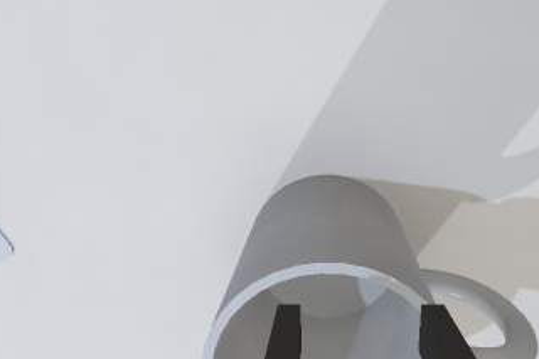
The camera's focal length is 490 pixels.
### Estimate depth: the mug. In inches, please.
8.5 in

### How far must I translate sideways so my jaws align with the point at (x=287, y=78)? In inches, please.
left 0.9 in

### Relative to the gripper, where exactly is the point at (x=433, y=140): left/right, above/below, ahead/behind? In inches, please.
right 1.6 in, then up 0.9 in, then forward 4.3 in

### Is the gripper lined up with the mug to within 1 in? True or false?
false

### Distance the end effector must still advance to come level with the point at (x=287, y=78)? In inches, please.
4.3 in

### As the gripper's camera sees it, which way, up or down, to aim at the point at (x=287, y=78)?
up

